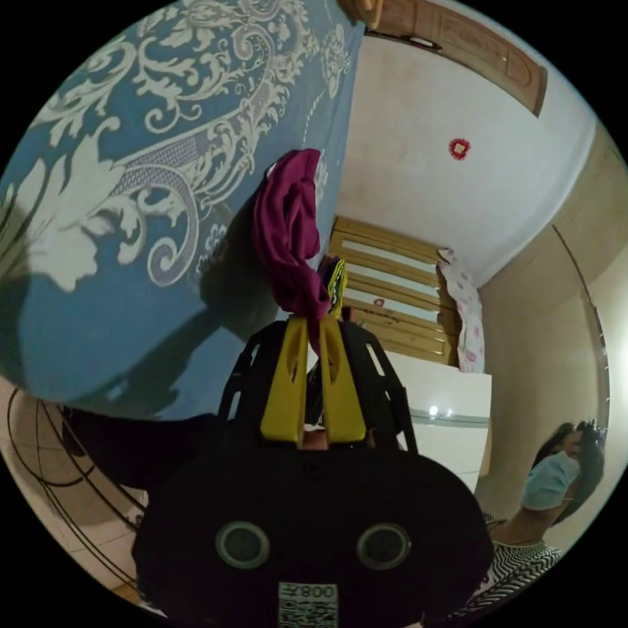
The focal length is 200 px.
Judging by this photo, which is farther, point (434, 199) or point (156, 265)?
point (434, 199)

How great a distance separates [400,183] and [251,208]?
3247mm

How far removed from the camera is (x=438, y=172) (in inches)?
81.27

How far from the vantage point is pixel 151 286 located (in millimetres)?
141

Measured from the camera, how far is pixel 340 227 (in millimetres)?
3392

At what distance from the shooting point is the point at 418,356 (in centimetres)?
240.0

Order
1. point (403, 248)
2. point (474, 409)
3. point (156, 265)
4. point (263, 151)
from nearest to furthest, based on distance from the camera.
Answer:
point (156, 265), point (263, 151), point (474, 409), point (403, 248)

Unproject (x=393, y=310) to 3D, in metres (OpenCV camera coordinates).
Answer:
(1.173, -0.059, 2.728)

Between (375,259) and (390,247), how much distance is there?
42.9 cm

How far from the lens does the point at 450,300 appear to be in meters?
2.787

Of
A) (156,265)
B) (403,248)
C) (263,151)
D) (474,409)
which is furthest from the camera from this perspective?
(403,248)

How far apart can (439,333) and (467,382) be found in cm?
85.1

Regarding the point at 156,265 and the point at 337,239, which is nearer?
the point at 156,265

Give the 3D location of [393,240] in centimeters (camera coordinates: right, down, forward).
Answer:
(146.1, -137.2, 330.9)

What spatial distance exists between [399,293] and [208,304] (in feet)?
9.944

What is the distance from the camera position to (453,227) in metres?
2.775

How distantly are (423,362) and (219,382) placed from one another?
102.08 inches

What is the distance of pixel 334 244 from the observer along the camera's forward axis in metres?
3.176

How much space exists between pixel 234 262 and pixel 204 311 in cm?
9.4

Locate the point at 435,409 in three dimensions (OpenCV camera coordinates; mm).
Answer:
(1544, 1194, 1995)

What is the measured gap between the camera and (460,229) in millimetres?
2726

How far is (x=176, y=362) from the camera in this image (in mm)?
201

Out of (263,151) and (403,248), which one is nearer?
(263,151)
